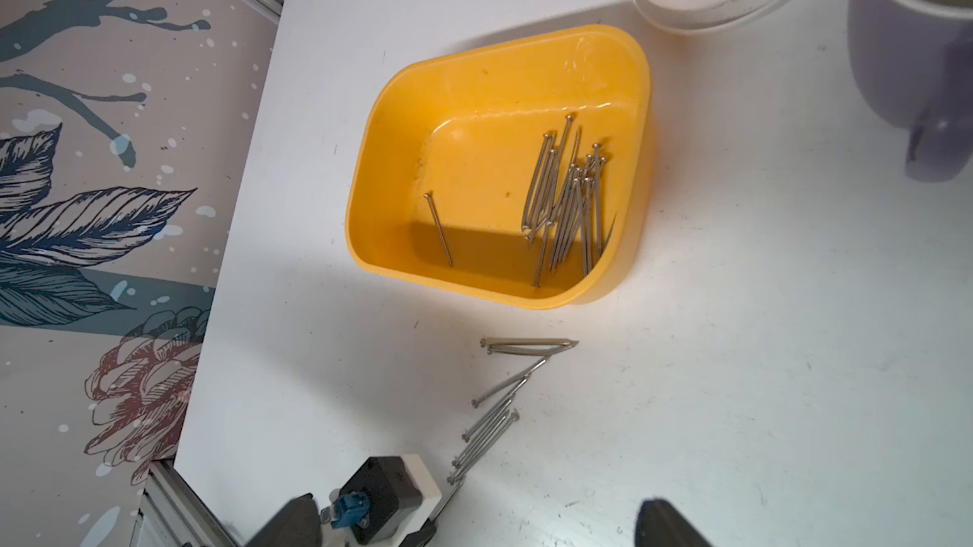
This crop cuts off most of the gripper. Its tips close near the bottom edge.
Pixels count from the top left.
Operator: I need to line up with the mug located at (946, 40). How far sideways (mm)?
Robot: right: 157 mm
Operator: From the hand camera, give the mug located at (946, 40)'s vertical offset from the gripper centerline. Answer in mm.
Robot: up: 91 mm
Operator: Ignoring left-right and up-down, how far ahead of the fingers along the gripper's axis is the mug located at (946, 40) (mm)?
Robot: 99 mm
